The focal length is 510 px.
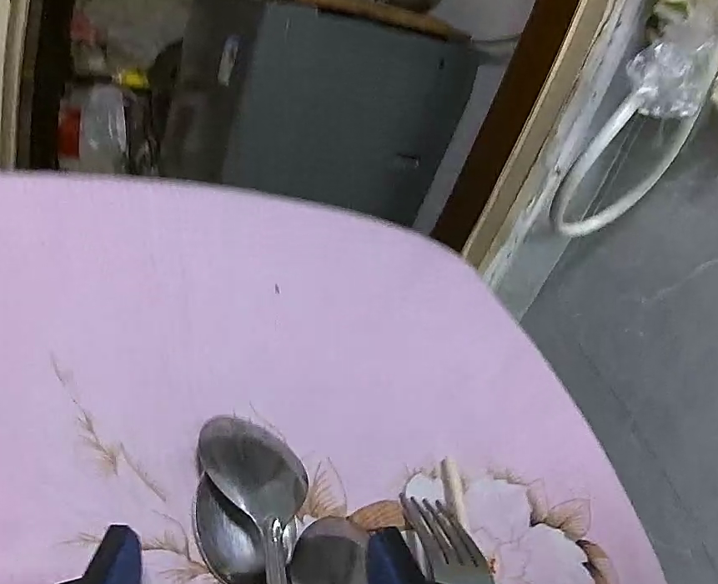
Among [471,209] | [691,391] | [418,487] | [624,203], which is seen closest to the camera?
[418,487]

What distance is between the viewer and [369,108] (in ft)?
3.253

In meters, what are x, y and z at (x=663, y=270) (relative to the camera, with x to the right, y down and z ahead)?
(0.447, -0.056, 0.660)

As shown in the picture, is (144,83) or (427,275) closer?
(427,275)

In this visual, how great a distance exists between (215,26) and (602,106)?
77.4cm

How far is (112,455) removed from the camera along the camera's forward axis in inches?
5.93

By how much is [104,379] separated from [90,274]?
57 mm

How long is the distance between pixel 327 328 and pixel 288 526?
112mm

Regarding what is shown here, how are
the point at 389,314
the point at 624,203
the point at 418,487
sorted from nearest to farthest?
1. the point at 418,487
2. the point at 389,314
3. the point at 624,203

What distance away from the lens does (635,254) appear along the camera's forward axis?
70.4cm

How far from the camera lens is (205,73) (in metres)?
1.033

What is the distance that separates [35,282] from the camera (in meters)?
0.189

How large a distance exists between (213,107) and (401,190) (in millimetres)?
447

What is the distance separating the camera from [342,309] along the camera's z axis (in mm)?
261

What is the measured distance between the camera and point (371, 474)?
19.1cm

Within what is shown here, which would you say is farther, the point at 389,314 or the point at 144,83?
the point at 144,83

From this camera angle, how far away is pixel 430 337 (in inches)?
10.79

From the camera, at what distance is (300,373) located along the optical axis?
0.712 ft

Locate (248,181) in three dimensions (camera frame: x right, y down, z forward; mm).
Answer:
(-207, -221, 978)

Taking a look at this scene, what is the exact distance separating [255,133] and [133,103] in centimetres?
69.0

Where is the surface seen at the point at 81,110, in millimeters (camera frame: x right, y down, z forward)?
(-722, -545, 1218)

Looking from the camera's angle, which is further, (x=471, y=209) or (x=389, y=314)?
(x=471, y=209)

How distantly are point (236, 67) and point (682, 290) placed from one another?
812mm
